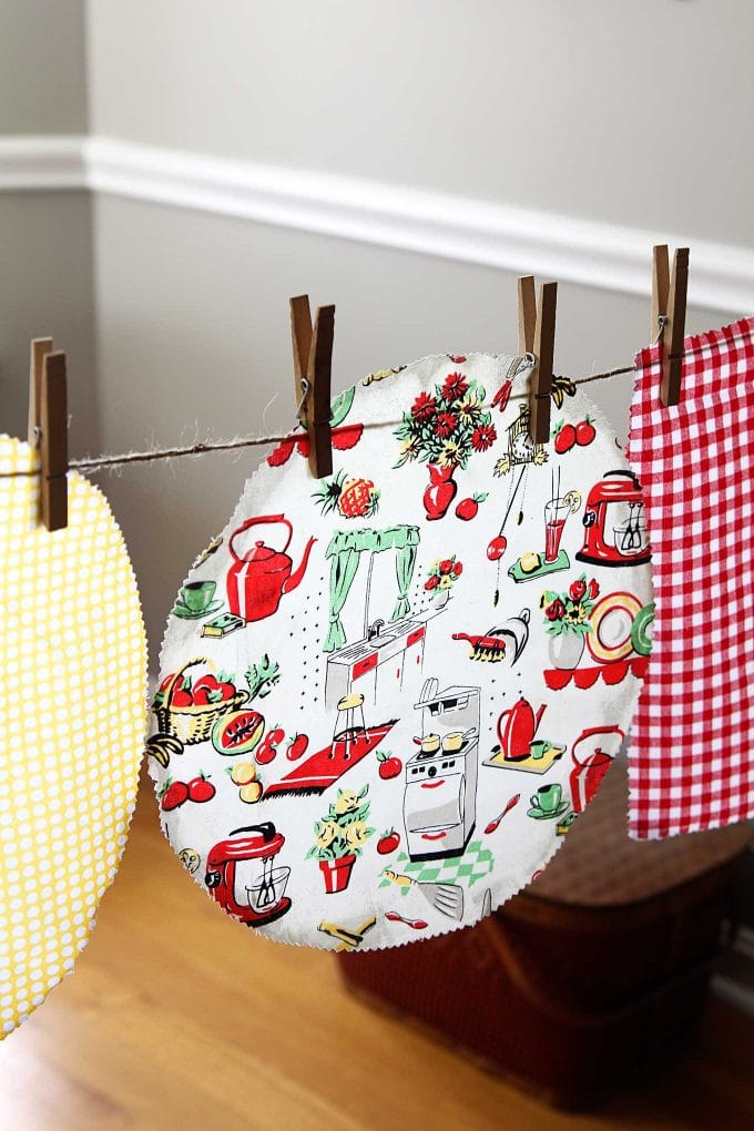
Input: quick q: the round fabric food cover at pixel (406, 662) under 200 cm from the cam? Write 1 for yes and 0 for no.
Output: 1
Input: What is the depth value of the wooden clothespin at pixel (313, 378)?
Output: 84.3 cm.
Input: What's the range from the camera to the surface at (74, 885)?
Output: 84.0 cm.
